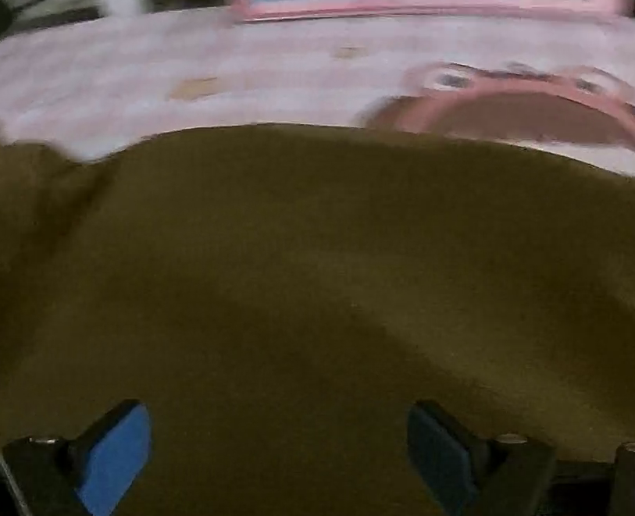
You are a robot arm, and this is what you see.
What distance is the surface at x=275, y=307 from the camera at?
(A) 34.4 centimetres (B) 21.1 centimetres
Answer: (B)
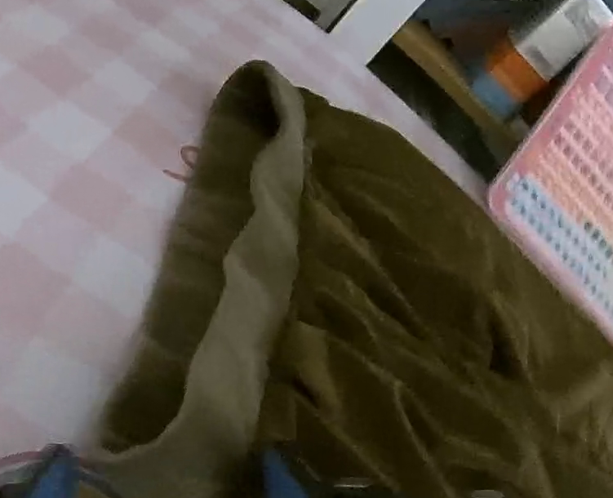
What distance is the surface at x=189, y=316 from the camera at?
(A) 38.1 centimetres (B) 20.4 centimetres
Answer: (B)
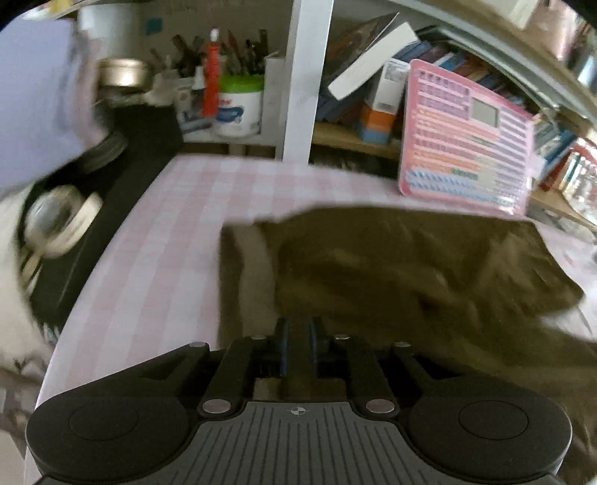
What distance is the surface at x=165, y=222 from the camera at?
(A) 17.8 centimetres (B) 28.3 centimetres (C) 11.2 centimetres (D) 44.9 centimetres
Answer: (B)
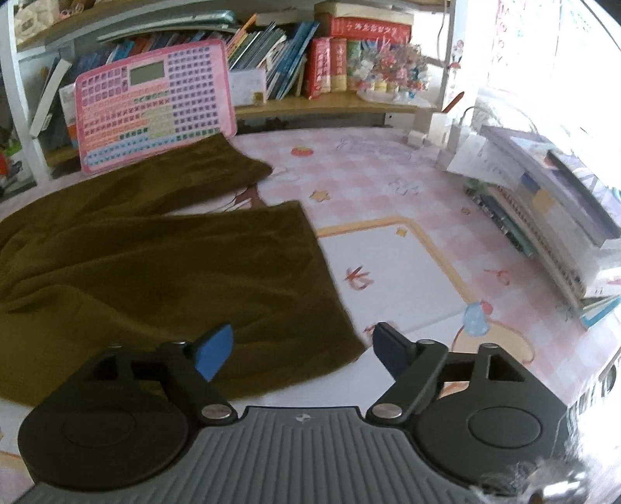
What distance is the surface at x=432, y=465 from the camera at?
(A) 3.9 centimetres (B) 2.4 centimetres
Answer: (A)
